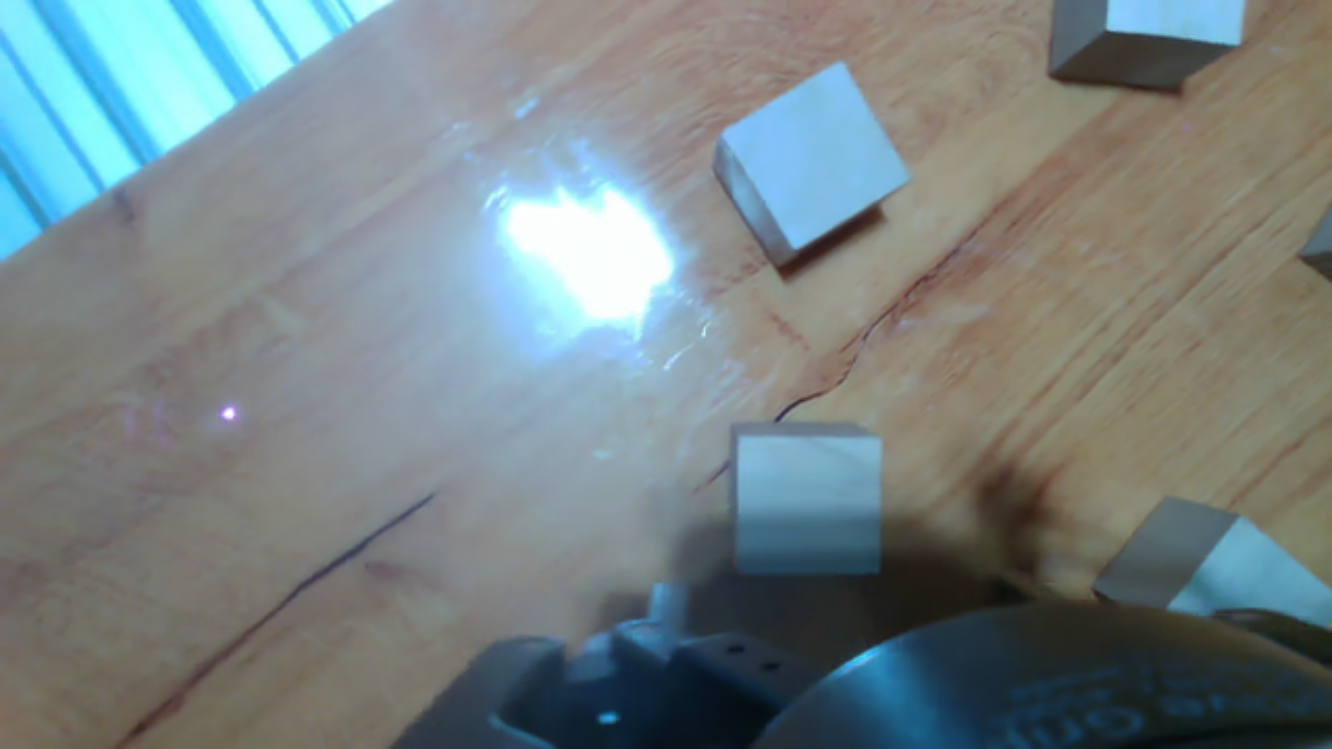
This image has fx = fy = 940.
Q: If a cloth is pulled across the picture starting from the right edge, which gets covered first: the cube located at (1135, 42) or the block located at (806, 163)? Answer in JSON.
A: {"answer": "the cube"}
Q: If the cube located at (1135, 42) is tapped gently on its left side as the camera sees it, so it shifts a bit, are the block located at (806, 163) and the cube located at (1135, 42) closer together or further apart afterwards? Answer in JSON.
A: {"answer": "further apart"}
